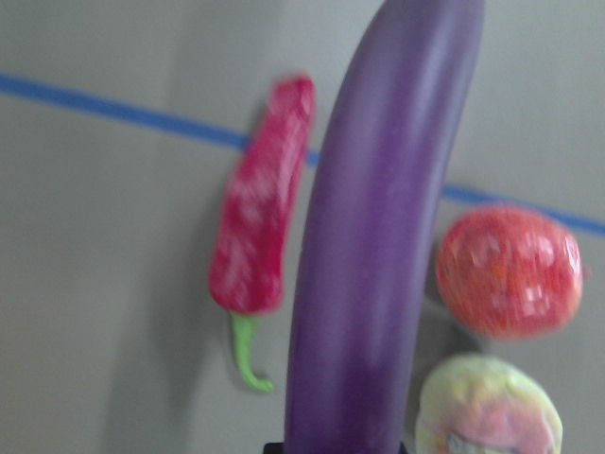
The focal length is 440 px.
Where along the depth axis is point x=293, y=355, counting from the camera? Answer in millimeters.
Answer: Roughly 91 mm
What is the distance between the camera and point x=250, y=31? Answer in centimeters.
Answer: Roughly 26.6 cm
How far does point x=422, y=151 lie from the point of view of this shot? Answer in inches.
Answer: Roughly 3.2 in
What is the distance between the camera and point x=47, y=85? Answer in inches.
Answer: Roughly 9.4 in
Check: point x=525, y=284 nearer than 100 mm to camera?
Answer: No
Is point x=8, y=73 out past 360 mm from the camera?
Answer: No
